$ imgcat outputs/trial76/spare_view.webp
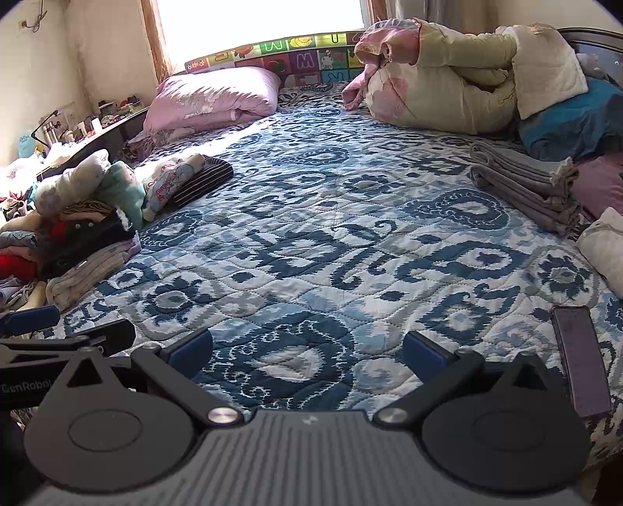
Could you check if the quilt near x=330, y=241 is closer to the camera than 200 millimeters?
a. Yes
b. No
b
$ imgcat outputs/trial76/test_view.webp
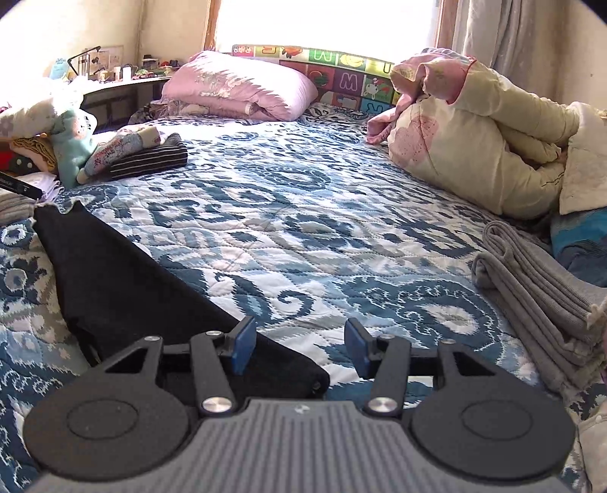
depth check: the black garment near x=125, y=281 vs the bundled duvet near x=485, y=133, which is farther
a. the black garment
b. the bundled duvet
b
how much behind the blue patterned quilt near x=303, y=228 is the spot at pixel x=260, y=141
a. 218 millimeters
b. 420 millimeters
b
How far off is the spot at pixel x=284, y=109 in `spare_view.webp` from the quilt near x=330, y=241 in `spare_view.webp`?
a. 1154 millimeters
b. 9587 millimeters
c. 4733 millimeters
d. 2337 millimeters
a
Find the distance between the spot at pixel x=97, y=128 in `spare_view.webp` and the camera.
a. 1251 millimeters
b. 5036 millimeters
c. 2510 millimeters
a
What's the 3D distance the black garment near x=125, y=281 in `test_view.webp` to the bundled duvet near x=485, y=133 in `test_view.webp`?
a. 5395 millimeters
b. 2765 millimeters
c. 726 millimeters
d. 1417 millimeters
c
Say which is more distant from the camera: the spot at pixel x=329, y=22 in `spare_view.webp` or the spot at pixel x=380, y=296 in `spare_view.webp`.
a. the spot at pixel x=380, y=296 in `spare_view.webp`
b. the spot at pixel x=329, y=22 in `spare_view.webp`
b
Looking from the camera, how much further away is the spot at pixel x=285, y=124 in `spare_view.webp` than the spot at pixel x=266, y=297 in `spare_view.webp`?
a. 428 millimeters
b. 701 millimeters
b
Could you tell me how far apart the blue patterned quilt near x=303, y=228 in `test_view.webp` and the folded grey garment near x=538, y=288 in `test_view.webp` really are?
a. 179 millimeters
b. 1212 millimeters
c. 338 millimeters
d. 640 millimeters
c
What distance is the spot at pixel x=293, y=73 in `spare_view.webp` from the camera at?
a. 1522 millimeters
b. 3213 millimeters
a
